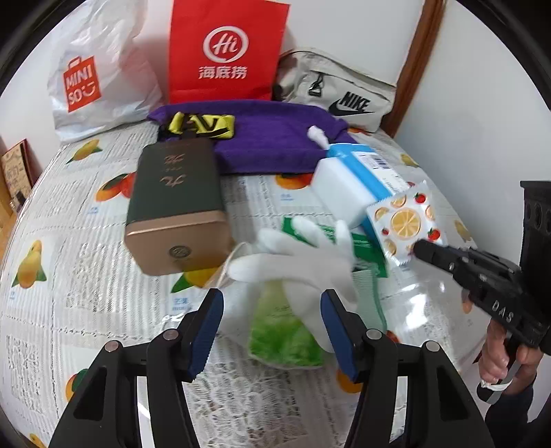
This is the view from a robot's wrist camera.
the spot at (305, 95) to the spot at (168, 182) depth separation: 25.0 cm
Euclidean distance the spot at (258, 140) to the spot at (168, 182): 21.7 cm
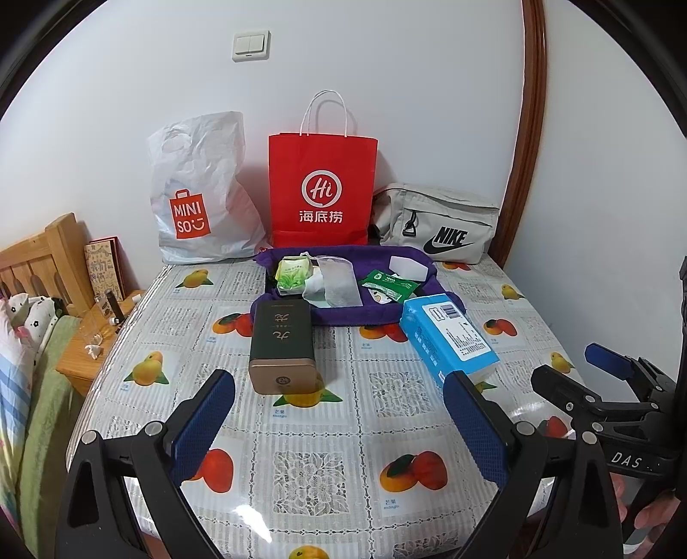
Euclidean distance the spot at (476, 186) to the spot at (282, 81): 62.2 cm
